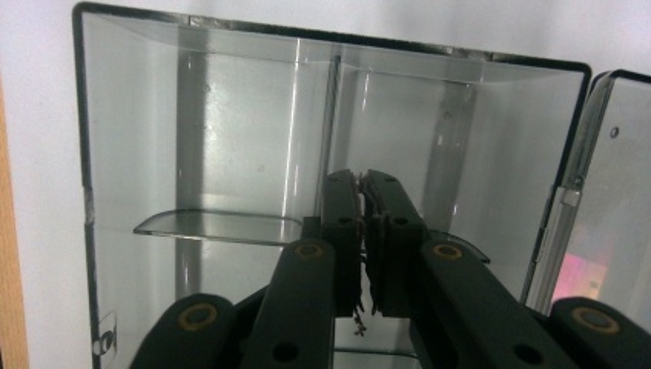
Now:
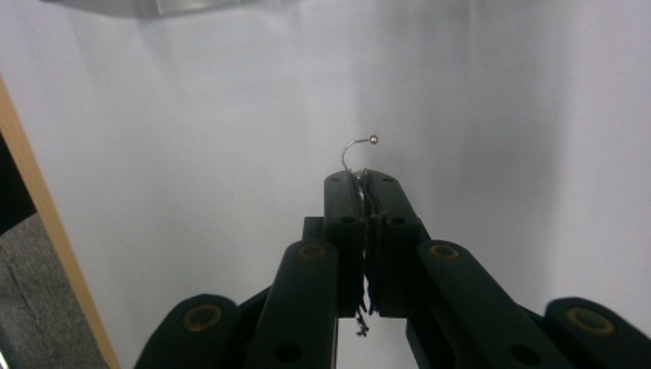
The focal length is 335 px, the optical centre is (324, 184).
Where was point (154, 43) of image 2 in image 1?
out of view
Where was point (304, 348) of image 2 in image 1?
on the gripper
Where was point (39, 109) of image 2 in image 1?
out of view
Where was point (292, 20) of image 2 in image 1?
out of view
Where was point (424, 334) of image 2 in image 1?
on the gripper
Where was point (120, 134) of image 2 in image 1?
out of view
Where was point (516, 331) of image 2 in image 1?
on the gripper
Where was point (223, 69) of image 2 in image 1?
out of view
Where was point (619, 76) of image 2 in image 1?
out of view
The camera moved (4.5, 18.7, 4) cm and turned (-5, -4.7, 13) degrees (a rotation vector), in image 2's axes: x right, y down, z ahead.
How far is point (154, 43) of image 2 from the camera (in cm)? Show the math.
Same point in image 1: out of view, so can't triangulate
Estimated depth ≈ 13.6 cm
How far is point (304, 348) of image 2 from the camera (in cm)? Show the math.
Same point in image 1: it moves with the camera, so can't triangulate
Estimated depth ≈ 4.9 cm
